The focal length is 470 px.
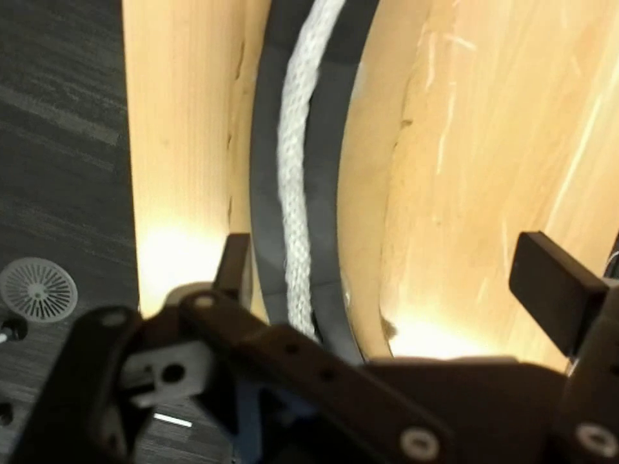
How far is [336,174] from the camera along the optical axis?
0.340 metres

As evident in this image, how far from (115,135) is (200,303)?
132.6 centimetres

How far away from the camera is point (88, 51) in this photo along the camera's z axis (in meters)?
1.212

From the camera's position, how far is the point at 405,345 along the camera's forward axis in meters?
0.501

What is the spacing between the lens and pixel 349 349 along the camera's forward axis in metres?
0.402

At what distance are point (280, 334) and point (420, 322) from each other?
42.1cm

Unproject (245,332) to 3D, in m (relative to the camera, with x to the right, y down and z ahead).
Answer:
(-0.013, 0.021, 0.097)

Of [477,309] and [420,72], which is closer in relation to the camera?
[420,72]

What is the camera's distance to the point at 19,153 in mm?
1293

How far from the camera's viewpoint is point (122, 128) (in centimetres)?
129.6

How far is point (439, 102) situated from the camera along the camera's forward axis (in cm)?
40.0

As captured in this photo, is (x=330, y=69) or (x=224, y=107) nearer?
(x=330, y=69)

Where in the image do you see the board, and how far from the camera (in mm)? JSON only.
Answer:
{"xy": [323, 193], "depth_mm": 344}

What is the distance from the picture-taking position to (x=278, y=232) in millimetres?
356

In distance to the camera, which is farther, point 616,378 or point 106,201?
point 106,201

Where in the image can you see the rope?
[294,168]

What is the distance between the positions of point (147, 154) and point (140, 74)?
66mm

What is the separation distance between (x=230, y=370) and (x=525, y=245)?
105mm

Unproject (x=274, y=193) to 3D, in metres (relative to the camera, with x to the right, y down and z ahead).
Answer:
(-0.026, -0.028, 0.343)
